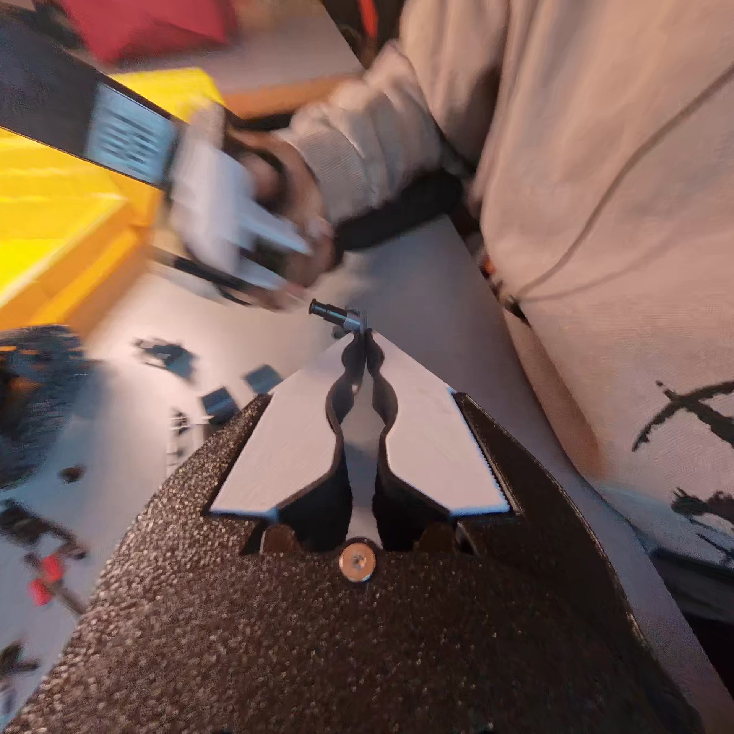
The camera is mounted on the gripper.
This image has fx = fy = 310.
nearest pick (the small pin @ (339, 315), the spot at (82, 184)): The small pin @ (339, 315).
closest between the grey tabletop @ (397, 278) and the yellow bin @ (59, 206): The grey tabletop.
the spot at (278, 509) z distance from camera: 0.064 m.
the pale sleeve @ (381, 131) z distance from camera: 0.265 m.
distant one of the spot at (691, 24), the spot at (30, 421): The spot at (30, 421).
